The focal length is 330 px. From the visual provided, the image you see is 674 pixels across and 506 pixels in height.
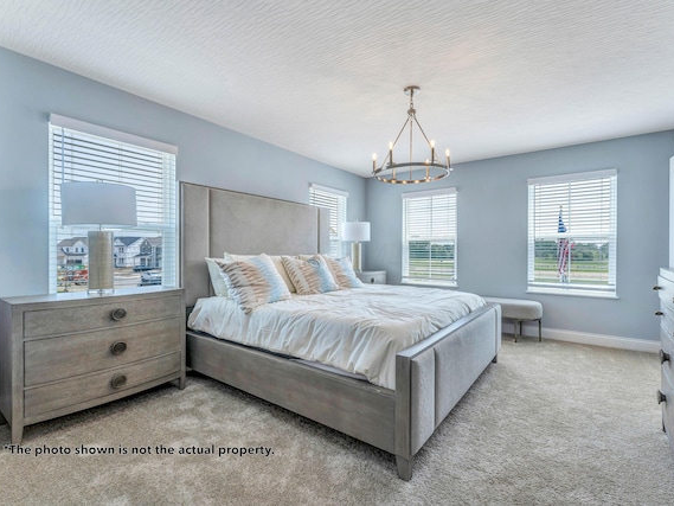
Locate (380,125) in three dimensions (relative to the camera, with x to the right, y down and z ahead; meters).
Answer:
(0.46, -1.34, 3.44)

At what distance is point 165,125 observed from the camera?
3103mm

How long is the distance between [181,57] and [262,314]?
6.20ft

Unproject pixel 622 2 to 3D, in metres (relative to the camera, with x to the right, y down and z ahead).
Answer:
(1.51, -1.32, 1.70)

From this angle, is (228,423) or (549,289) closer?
(228,423)

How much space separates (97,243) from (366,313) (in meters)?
1.96

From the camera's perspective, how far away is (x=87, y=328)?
7.20 feet

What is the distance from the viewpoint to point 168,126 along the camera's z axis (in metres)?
3.13

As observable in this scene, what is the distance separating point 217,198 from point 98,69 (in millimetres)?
1321

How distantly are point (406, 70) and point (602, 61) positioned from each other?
133 centimetres

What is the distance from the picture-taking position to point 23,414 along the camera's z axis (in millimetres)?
1953

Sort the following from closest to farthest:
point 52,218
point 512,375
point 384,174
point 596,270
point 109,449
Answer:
point 109,449
point 52,218
point 512,375
point 596,270
point 384,174

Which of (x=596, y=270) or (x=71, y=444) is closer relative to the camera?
(x=71, y=444)

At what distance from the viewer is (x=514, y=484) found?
5.21 feet

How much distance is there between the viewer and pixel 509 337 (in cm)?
430

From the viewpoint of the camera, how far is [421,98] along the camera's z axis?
282 centimetres

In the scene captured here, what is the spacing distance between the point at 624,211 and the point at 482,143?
180 cm

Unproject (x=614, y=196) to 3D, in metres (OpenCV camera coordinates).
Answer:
(3.29, -0.67, 3.81)

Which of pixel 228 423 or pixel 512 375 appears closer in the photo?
pixel 228 423

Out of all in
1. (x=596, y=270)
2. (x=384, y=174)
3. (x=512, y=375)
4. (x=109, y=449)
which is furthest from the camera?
(x=384, y=174)

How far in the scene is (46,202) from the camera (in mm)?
2448

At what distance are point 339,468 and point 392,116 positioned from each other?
293 cm

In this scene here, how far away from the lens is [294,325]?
225 centimetres
